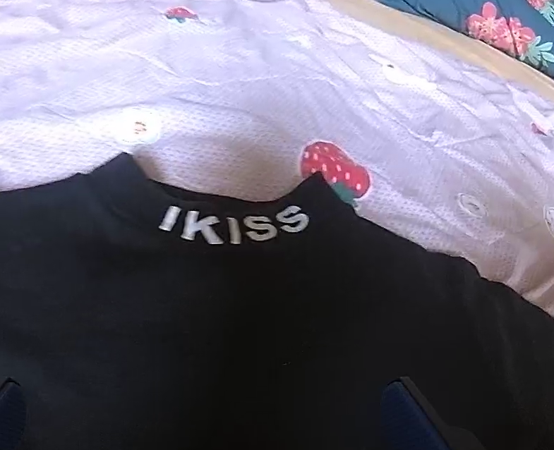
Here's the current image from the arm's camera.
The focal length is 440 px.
In this image, is the black sweater at (x=201, y=352) over 0.3 m away from the camera? Reply YES or NO. NO.
The spot at (x=523, y=11) or the spot at (x=36, y=258): which one is farther away from the camera? Reply in plain English. My answer is the spot at (x=523, y=11).
How far off is the lilac strawberry sheet at (x=201, y=63) from whoever took this picture? A rough figure will do. Reply in plain English. 0.39 m from the camera.
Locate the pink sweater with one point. I don't see any pink sweater in this image.
